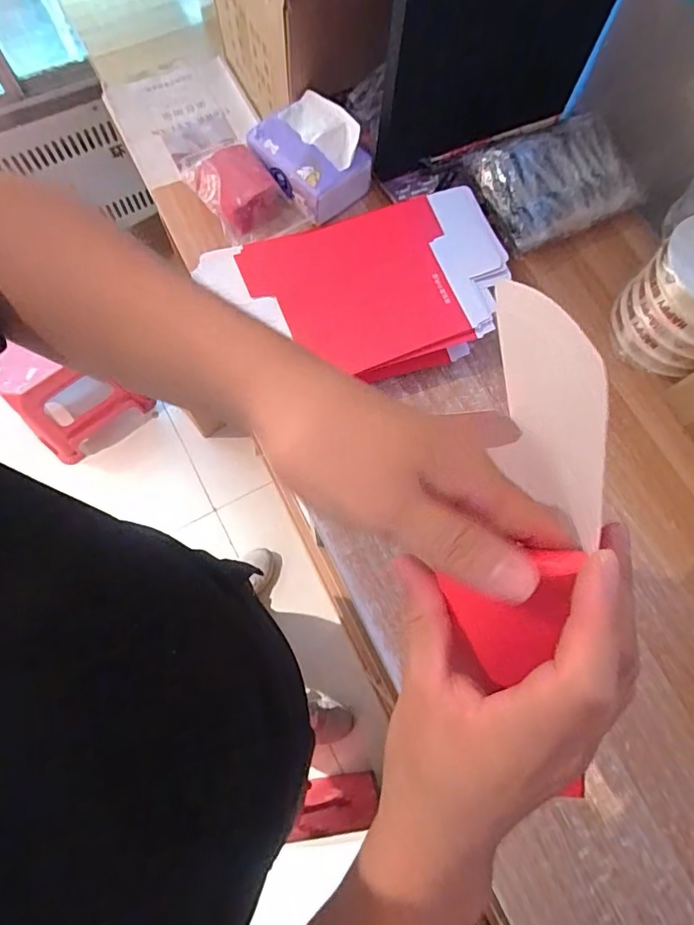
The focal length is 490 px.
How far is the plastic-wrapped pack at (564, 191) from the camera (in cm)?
64.2
